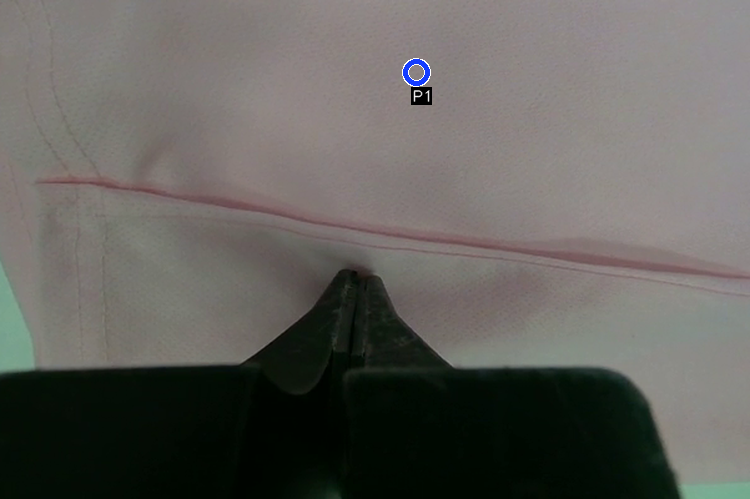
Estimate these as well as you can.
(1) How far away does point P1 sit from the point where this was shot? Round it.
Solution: 13 cm
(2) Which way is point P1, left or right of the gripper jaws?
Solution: Right
